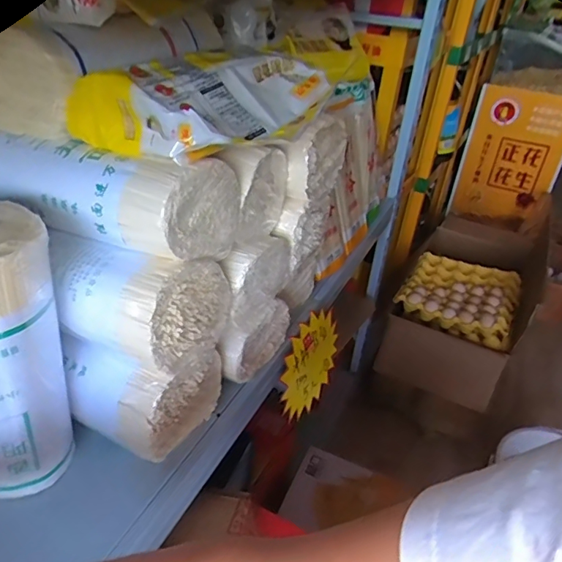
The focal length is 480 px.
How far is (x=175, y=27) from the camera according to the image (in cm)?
49.8

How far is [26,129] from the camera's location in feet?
1.48

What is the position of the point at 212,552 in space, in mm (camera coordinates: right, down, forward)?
(-35, 138, 244)

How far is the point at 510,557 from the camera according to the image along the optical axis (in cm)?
16.3

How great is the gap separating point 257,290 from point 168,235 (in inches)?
6.55

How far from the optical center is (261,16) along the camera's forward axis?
59.7cm

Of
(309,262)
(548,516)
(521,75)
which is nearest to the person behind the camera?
(548,516)

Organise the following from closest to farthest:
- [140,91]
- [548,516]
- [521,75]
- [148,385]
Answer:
[548,516]
[140,91]
[148,385]
[521,75]

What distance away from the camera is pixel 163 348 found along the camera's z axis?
0.42 m

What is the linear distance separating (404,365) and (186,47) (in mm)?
963

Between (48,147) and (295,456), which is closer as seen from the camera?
(48,147)

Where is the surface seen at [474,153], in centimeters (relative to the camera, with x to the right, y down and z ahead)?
(73.1, -48.2, 181.1)

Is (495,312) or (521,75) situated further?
(521,75)

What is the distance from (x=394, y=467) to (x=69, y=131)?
44.61 inches

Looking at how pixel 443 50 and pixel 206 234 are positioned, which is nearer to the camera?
pixel 206 234

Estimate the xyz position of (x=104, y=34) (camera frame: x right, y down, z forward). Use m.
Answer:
(-0.158, -0.221, 0.428)

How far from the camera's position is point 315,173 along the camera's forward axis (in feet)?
1.86

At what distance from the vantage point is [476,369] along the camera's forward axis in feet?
3.79

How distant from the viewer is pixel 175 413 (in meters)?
0.46

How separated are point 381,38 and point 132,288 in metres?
0.70

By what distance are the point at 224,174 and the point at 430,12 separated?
566mm

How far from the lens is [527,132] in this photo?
152.1 centimetres

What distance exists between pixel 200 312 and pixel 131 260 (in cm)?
8.0
